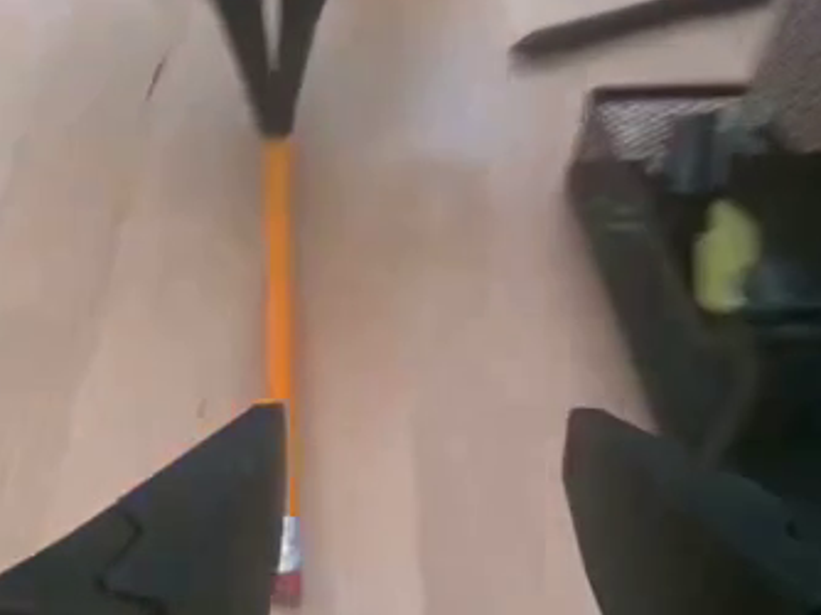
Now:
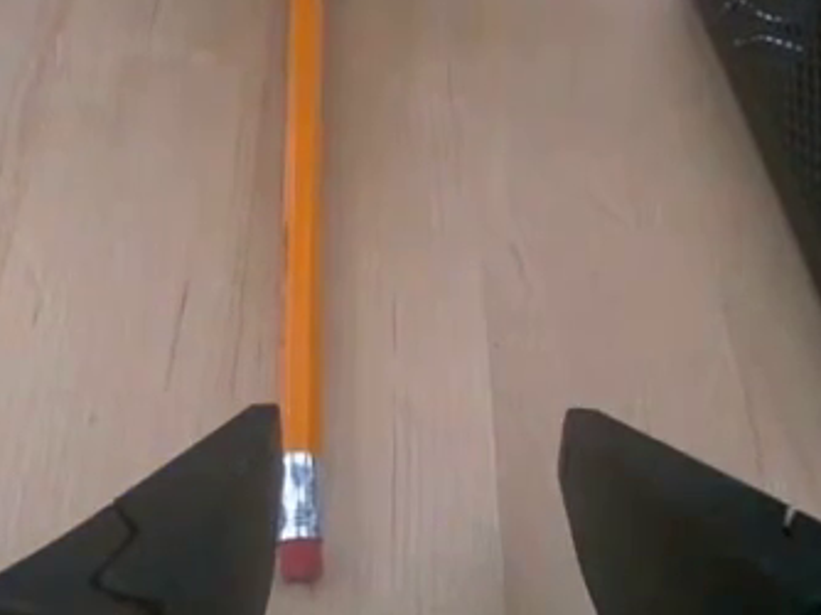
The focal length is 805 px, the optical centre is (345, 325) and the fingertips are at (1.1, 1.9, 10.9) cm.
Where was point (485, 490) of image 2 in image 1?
[413, 549]
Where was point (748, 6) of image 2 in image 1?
[608, 200]
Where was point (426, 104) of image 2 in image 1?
[369, 276]
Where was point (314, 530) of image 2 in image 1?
[297, 566]
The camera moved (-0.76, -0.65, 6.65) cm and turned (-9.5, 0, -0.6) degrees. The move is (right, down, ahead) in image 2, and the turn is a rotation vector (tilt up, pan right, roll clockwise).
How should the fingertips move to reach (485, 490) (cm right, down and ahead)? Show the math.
Same point in image 1: (413, 549)
Lens distortion: small
Without the rotation = (413, 549) rotated by (9.5, 0, 0.6) degrees = (409, 411)
Parallax in y = 411 - 490 = -79 px
Pixels from centre = 411 - 325 = 86 px
Depth = (focal length × move down - pixels from centre × move ahead) / parallax = (805 × (-0.65) - 86 × 6.65) / (-79) = (-523.25 - 571.9) / (-79) = -1095.15 / (-79) = 13.9 cm
Right of the camera = (x - centre x) × depth / focal length = (485 - 345) × 13.9 / 805 = 2.4 cm
Down from the camera = (y - centre y) × depth / focal length = (490 - 325) × 13.9 / 805 = 2.8 cm
From the fingertips = (right, down, depth) - fingertips = (2.4, 2.8, 13.9) - (1.1, 1.9, 10.9) = (1.3, 0.9, 3.0) cm
Would closing now pinch that exact spot? no
